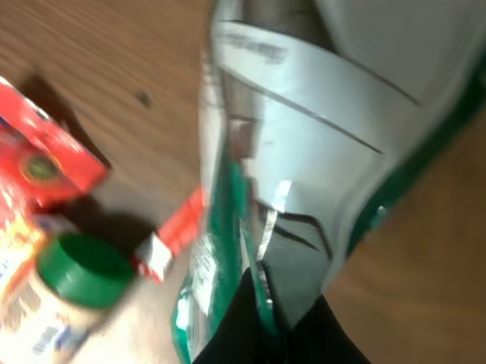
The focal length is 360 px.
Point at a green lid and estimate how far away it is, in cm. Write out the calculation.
Location: (83, 269)
Edge pixels: (49, 242), (119, 298)
Size in pixels = sqrt((119 - 49)**2 + (298 - 242)**2) = 90 px
True size ~ 6.4 cm
Depth = focal length * true size / size in pixels = 360 * 6.4 / 90 = 25.6 cm
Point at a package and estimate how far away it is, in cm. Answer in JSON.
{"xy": [15, 167], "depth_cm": 27.5}
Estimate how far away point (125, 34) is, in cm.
32.0
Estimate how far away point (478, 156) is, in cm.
32.9
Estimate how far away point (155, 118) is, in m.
0.32
